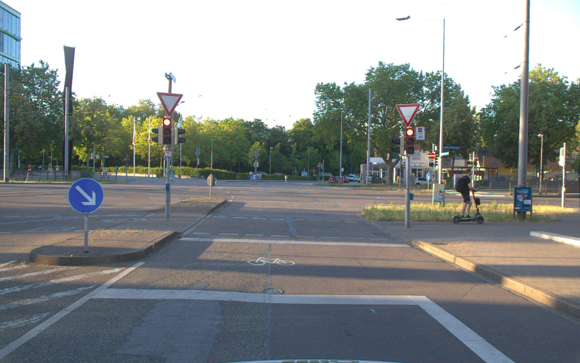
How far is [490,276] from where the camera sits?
793 centimetres

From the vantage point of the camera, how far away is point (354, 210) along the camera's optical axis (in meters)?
22.6

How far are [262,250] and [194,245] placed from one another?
61.1 inches

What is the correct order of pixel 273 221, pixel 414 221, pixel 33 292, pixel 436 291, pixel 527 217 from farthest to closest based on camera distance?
pixel 527 217 → pixel 414 221 → pixel 273 221 → pixel 436 291 → pixel 33 292

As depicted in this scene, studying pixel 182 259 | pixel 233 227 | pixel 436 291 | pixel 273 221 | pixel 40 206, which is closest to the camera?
pixel 436 291

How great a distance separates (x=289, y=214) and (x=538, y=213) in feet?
32.5

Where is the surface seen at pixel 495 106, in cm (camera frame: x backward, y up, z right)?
(-7085, 1000, 2921)

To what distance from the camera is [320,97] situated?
70.5m

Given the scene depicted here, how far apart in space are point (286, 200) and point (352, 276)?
19.5 meters

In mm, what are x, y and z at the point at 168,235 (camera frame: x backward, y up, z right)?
(-11066, -1225, -2869)

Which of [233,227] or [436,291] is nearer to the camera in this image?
[436,291]

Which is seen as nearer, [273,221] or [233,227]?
[233,227]

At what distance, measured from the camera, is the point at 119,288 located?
253 inches

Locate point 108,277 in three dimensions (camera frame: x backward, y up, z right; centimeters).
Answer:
(-724, -139, -277)

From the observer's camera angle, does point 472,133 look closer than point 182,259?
No

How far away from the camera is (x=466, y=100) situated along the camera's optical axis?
6064cm

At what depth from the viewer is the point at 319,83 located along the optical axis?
71.0m

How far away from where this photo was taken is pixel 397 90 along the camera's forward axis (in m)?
68.5

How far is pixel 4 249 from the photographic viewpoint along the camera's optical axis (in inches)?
385

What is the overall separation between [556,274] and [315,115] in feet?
213

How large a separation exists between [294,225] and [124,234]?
579 cm

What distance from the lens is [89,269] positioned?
785cm

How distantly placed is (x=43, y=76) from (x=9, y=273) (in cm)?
7282
